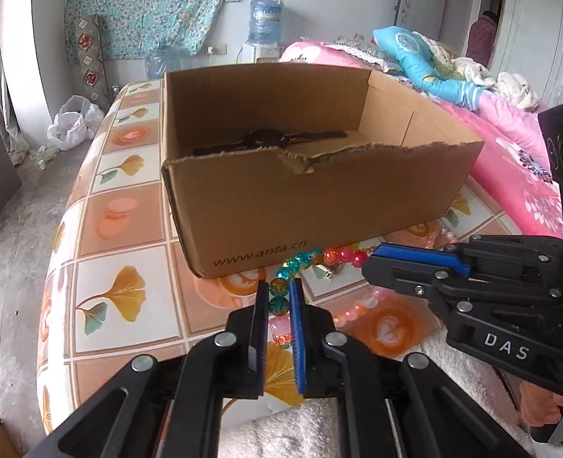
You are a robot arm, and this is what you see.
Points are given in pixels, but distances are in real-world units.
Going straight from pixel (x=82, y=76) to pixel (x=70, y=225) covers 1.883 m.
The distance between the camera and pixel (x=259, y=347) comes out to 0.078 m.
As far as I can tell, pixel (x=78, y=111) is 1.198 m from the camera.
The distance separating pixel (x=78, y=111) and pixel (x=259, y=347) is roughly 1.881 m.
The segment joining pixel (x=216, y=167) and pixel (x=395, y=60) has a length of 0.876 m.
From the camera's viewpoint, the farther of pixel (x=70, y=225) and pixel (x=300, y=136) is pixel (x=300, y=136).
